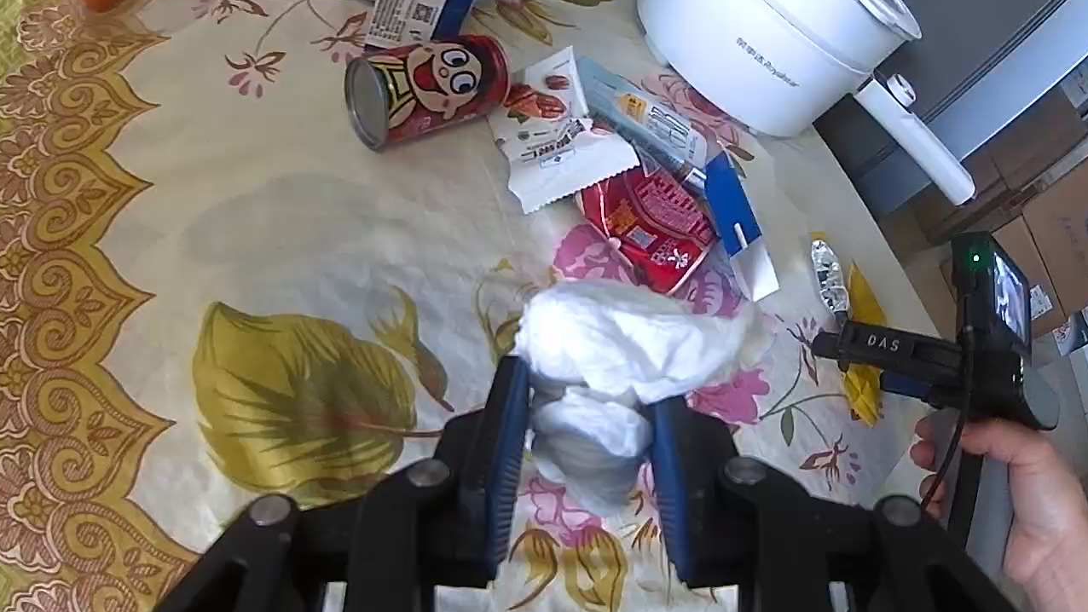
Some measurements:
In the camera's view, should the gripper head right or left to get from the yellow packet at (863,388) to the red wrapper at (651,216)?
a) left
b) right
a) left
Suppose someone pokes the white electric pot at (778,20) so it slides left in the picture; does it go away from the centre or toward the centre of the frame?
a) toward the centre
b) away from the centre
a) toward the centre
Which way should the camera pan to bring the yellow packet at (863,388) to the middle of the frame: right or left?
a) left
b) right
b) right
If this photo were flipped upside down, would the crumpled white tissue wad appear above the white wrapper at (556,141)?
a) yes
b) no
a) yes
